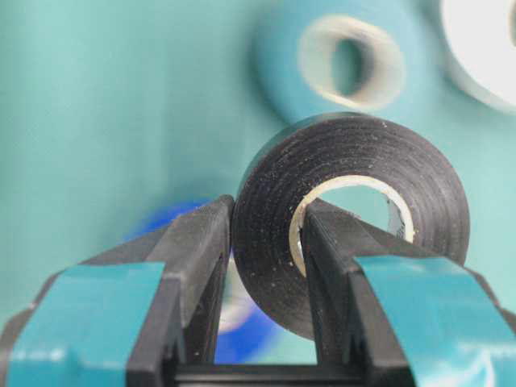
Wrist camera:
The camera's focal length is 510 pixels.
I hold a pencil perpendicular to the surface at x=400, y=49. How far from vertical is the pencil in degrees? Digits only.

4

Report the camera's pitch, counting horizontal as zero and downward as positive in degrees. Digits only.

81

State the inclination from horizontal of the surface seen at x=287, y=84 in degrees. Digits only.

3

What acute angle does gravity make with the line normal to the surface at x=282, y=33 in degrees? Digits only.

63

